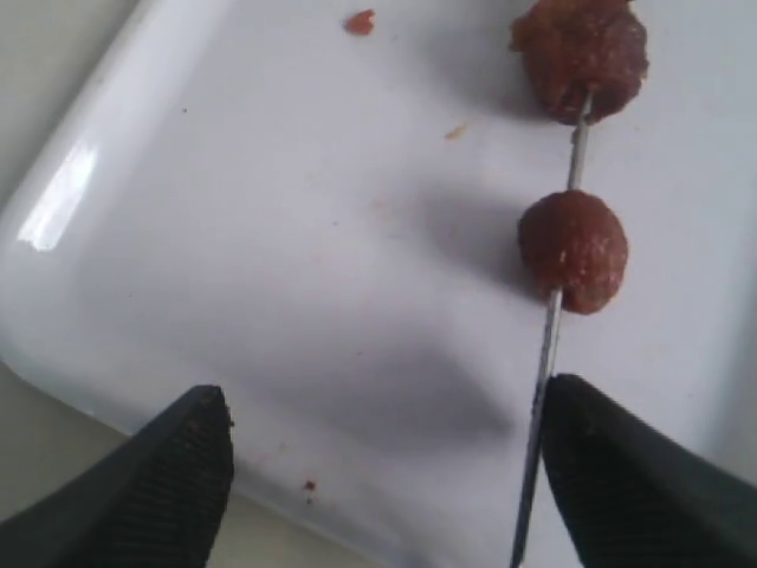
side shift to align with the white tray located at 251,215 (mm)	left by 34
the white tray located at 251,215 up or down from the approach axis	up
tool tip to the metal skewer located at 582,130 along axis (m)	0.043
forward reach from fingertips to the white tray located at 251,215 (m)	0.048
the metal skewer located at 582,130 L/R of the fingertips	right
